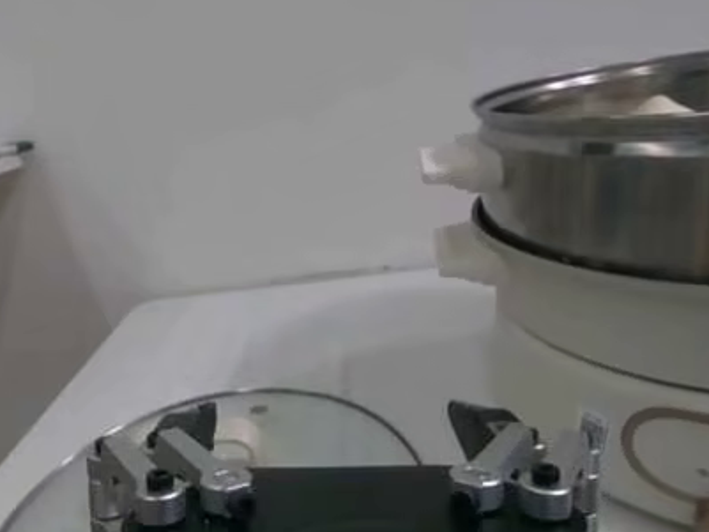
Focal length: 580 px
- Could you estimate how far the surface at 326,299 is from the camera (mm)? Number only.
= 672
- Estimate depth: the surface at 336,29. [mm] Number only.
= 636
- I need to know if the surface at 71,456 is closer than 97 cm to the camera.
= Yes
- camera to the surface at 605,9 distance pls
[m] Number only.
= 0.628
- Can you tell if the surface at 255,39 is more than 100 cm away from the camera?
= No
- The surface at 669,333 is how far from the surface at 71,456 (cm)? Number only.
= 42.3
